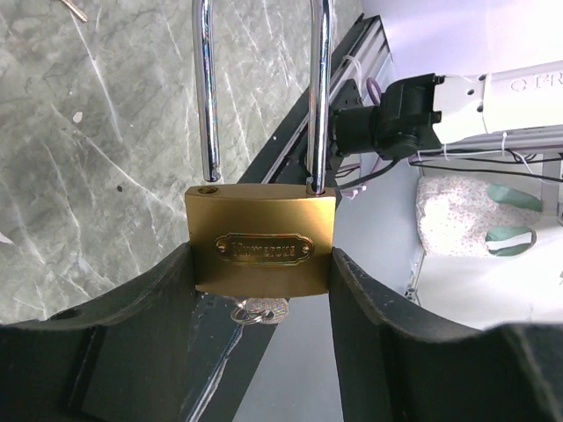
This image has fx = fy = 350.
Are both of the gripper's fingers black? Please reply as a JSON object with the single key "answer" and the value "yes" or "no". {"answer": "yes"}
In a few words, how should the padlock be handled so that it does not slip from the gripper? Grip its body firmly.
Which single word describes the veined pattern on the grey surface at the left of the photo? Marbled
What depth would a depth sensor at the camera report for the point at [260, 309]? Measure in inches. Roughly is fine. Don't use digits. six inches
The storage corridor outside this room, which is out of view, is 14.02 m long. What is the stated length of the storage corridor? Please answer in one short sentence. The storage corridor is 14.02 m long.
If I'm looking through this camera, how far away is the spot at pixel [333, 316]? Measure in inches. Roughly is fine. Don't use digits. five inches
